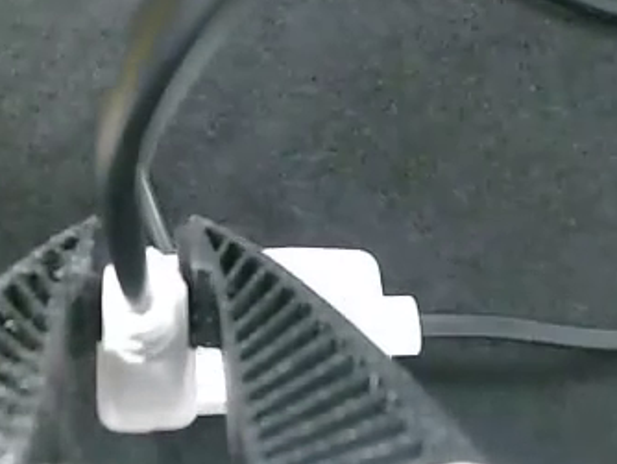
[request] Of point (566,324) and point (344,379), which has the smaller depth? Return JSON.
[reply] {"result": "point (344,379)"}
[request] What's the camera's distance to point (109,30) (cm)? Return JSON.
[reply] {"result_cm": 21.0}
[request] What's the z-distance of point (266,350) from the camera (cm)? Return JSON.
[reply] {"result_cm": 10.2}
